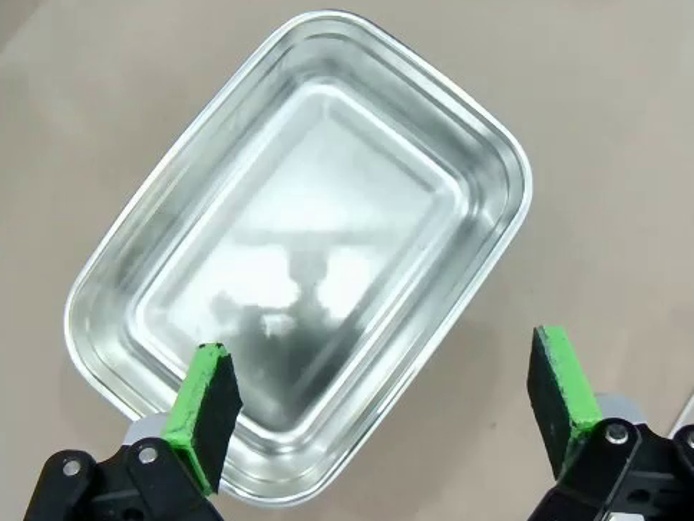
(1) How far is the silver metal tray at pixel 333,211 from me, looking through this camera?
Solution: 9.9 inches.
